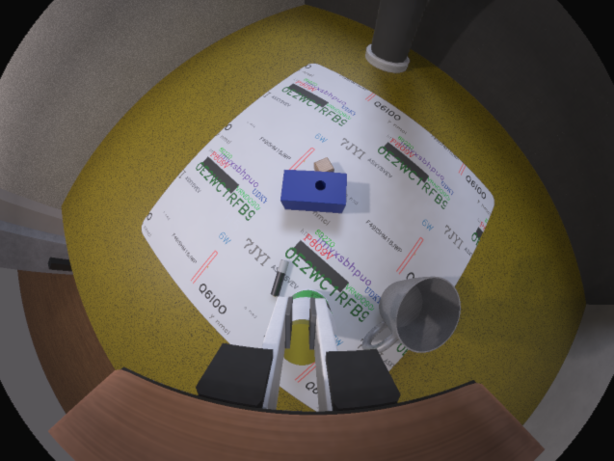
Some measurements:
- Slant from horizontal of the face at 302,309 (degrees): 63°
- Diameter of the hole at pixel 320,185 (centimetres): 1.2 centimeters
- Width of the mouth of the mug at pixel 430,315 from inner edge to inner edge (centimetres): 7.2 centimeters
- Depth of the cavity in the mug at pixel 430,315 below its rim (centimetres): 7.2 centimeters
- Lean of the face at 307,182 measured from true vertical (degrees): 90°
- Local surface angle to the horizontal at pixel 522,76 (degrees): 90°
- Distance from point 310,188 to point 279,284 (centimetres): 11.5 centimeters
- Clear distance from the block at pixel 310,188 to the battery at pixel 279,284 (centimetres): 6.3 centimeters
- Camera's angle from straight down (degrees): 10°
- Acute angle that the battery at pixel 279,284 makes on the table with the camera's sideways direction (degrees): 73°
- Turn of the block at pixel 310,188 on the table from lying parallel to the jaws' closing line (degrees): 3°
